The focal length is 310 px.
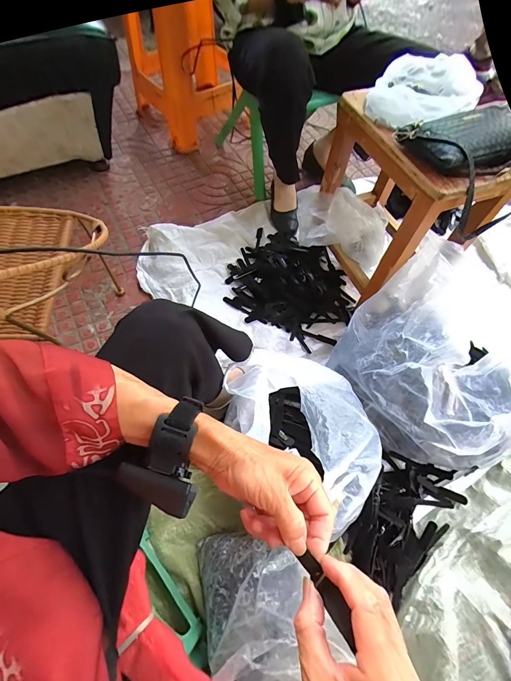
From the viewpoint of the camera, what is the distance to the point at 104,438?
10.83 inches

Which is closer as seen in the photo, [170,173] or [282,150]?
[282,150]

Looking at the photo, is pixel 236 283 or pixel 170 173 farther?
pixel 170 173

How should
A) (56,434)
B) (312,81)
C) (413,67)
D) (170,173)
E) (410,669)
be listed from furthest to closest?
(170,173), (312,81), (413,67), (56,434), (410,669)

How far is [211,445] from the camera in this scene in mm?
267

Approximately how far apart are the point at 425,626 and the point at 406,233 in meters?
0.675

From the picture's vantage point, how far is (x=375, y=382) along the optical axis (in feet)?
1.920

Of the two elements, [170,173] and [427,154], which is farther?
[170,173]

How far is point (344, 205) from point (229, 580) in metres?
0.751

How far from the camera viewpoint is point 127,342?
0.334 meters

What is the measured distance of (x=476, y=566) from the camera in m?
0.579

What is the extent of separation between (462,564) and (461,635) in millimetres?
105

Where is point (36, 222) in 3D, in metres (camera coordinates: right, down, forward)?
(-0.422, -0.227, 0.602)

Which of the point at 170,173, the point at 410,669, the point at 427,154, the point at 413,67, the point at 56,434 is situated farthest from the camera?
the point at 170,173

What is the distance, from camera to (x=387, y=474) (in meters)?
0.634

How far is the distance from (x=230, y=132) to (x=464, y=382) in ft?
3.359

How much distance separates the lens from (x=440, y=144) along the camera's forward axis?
472 mm

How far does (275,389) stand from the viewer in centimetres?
53.9

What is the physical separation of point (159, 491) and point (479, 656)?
648 millimetres

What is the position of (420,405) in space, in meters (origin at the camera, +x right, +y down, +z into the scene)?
(0.301, 0.118, 0.571)

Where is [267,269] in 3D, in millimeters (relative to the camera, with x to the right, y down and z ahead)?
(33, -194, 854)

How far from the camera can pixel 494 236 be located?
2.993 ft

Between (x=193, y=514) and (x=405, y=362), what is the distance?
1.609 feet
